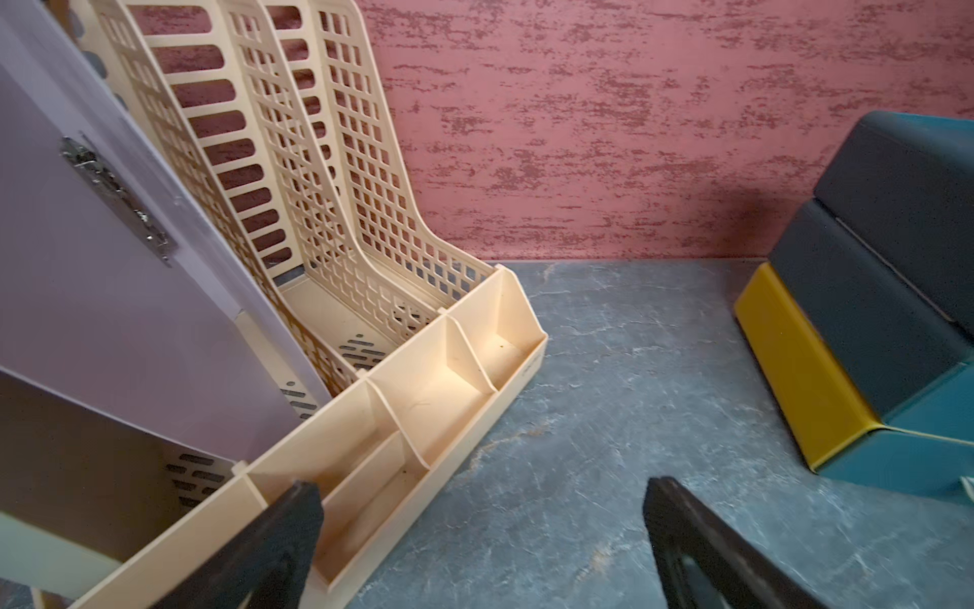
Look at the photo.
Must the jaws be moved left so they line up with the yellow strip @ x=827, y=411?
no
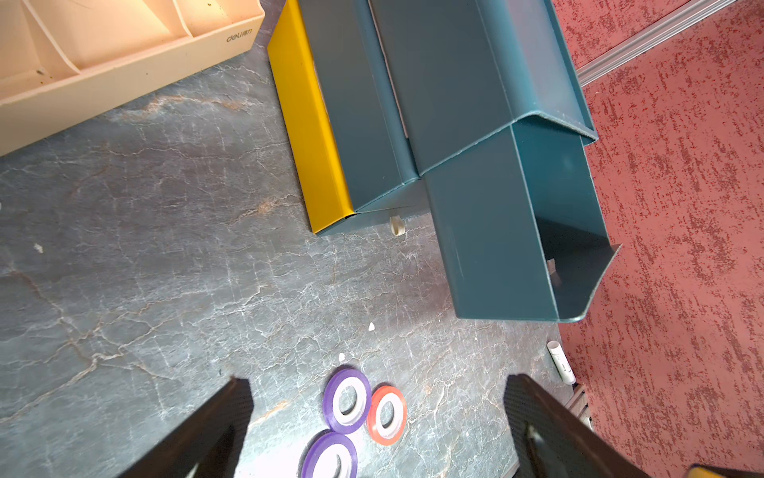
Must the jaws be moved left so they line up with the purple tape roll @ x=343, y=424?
yes
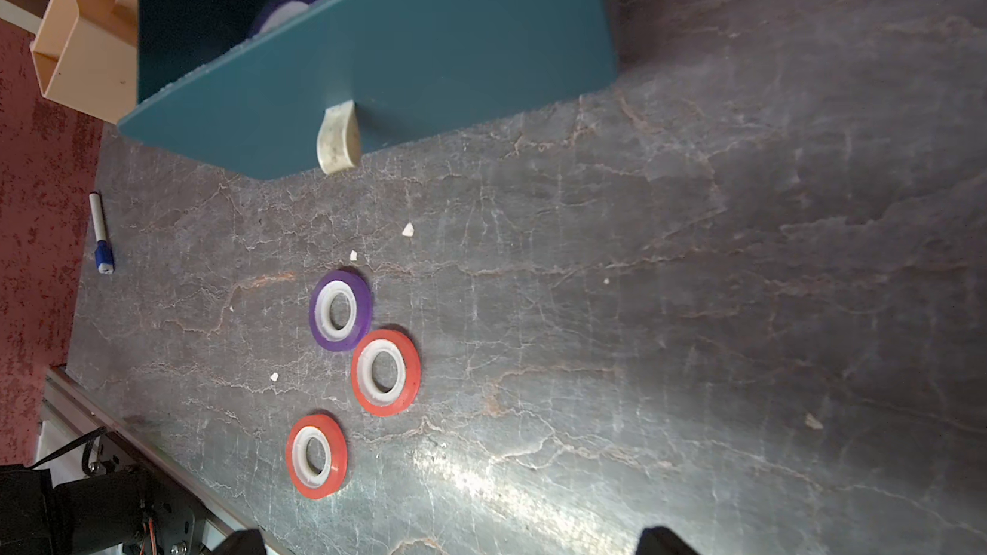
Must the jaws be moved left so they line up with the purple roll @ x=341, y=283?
yes
